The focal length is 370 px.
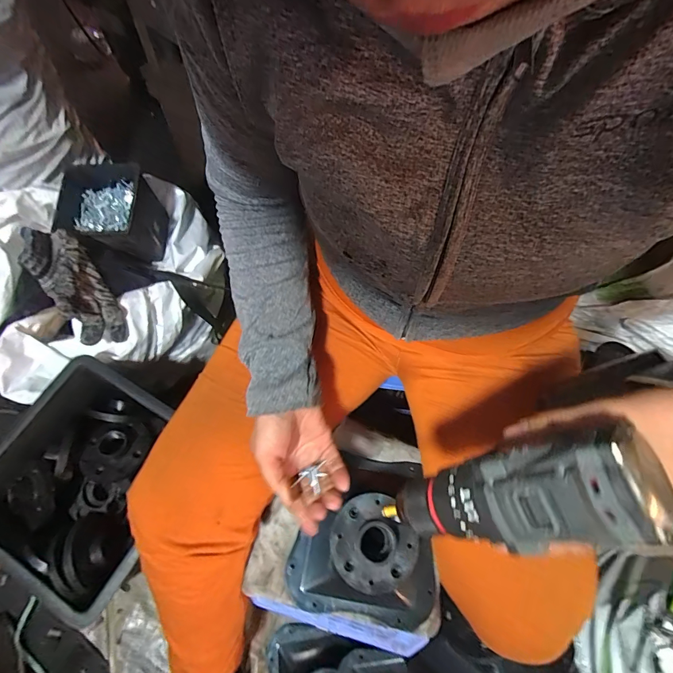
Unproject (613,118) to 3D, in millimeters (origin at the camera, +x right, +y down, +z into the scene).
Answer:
(129, -101, 171)

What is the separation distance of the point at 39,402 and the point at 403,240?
1.897ft

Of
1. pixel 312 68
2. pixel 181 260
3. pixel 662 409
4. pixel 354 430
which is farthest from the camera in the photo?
pixel 181 260

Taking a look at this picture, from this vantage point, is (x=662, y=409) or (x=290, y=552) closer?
(x=662, y=409)

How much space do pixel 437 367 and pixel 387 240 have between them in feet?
0.781

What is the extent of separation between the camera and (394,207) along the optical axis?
21.7 centimetres

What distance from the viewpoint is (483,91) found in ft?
0.597

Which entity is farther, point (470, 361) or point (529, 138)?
point (470, 361)

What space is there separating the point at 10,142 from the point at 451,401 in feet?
2.947

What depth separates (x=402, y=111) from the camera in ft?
0.627

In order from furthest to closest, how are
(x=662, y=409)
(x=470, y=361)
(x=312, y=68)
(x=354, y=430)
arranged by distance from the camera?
(x=354, y=430) > (x=470, y=361) > (x=662, y=409) > (x=312, y=68)

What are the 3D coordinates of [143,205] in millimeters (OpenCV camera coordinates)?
(-326, -221, 619)

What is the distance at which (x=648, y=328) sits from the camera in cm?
70.6

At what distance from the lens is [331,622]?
17.46 inches

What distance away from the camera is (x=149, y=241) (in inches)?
25.33

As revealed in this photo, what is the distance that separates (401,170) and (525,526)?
0.205m

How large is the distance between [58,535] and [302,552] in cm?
35.1

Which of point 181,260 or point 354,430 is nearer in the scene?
point 354,430

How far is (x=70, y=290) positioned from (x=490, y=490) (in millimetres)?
591

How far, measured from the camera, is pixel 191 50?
212 millimetres

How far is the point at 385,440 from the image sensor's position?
0.516 meters

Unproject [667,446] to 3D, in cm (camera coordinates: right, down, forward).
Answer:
(17.9, 5.9, 19.8)

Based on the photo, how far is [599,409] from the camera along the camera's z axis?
8.50 inches
